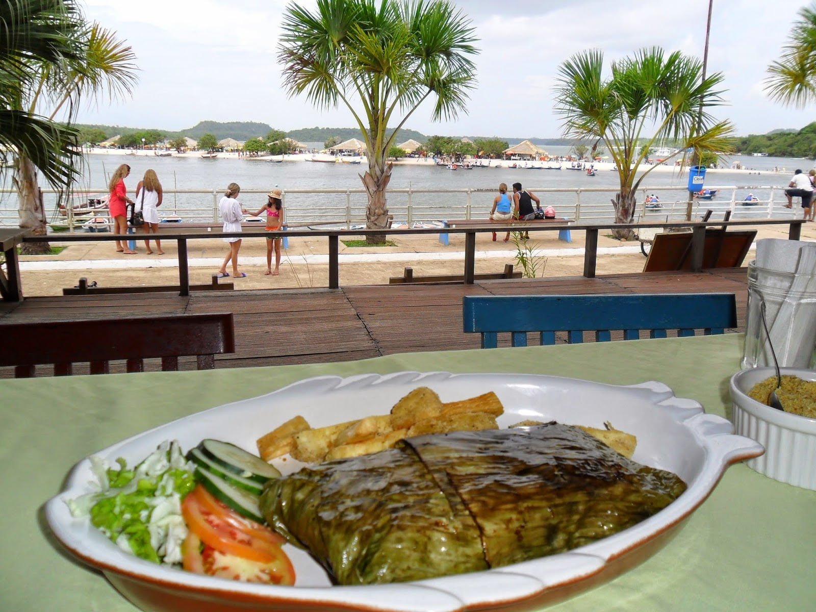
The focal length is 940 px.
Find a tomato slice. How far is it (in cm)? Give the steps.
Position in the image: (224, 533)
Edge pixels: (181, 508), (272, 561)
Apparent span = √((272 - 181)² + (561 - 508)²) = 105 px
Real span ≈ 5.3 cm
Distance = focal length × real span / apparent span = 940 × 5.3 / 105 = 47.4 cm
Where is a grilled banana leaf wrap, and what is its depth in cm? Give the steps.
Position in the image: (463, 501)
Edge pixels: (268, 520), (682, 481)
Apparent span = √((682 - 268)² + (520 - 481)²) = 416 px
Real span ≈ 20.7 cm
Distance = focal length × real span / apparent span = 940 × 20.7 / 416 = 46.8 cm
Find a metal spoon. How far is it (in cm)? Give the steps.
Position in the image: (776, 364)
Edge pixels: (763, 300), (779, 410)
Apparent span = √((779 - 763)² + (410 - 300)²) = 111 px
Real span ≈ 7.2 cm
Distance = focal length × real span / apparent span = 940 × 7.2 / 111 = 61.0 cm
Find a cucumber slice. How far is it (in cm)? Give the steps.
Position in the image: (237, 460)
Edge pixels: (199, 443), (279, 477)
Apparent span = √((279 - 199)² + (477 - 443)²) = 87 px
Real span ≈ 4.9 cm
Distance = focal length × real span / apparent span = 940 × 4.9 / 87 = 52.9 cm
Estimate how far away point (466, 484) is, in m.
0.468
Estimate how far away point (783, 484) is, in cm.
60.1
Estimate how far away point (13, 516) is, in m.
0.563
